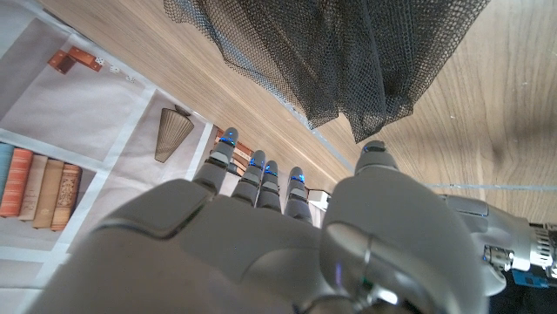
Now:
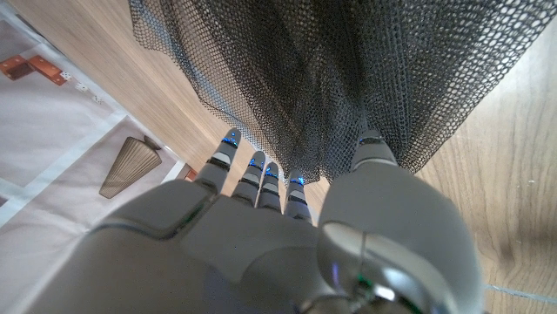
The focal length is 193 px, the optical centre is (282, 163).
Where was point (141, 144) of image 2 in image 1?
[174, 113]
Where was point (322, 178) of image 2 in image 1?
[340, 114]
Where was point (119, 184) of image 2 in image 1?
[167, 150]
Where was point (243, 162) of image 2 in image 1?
[266, 114]
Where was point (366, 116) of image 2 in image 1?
[377, 50]
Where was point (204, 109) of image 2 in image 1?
[229, 70]
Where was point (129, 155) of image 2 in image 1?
[168, 124]
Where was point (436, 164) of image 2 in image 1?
[441, 83]
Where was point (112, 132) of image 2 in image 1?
[149, 106]
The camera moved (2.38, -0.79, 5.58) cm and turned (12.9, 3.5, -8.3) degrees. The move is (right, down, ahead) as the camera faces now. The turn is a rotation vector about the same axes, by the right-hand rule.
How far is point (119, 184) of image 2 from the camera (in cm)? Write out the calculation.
Match in image 1: (167, 150)
Lens distortion: small
Corrected for the turn = (167, 150) rotated by (-12.9, -3.5, 8.3) degrees = (150, 176)
Disparity in x = 150 - 119 = 31 px
Pixels from centre = 150 - 282 = -132 px
Depth = (focal length * move right - pixels from centre * move ahead) / disparity = (193 * 2.38 - (-132) * 5.58) / 31 = (459.34 - (-736.56)) / 31 = 1195.9 / 31 = 38.6 cm
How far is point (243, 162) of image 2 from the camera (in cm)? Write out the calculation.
Match in image 1: (266, 114)
Lens distortion: small
Corrected for the turn = (266, 114) rotated by (-12.9, -3.5, 8.3) degrees = (259, 156)
Disparity in x = 259 - 243 = 16 px
Pixels from centre = 259 - 282 = -23 px
Depth = (focal length * move right - pixels from centre * move ahead) / disparity = (193 * 2.38 - (-23) * 5.58) / 16 = (459.34 - (-128.34)) / 16 = 587.68 / 16 = 36.7 cm
